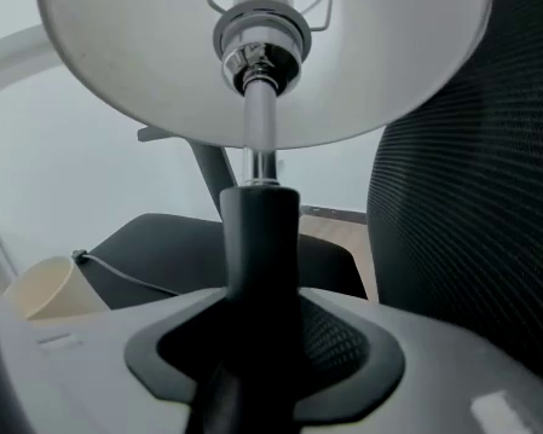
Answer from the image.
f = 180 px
- the spot at pixel column 100, row 136 distance from lens: 58.3 centimetres
- nearer to lens (the spot at pixel column 104, row 160 / the spot at pixel column 230, row 229): the spot at pixel column 230, row 229
- the spot at pixel column 360, row 219 depth (from camera): 107.8 centimetres
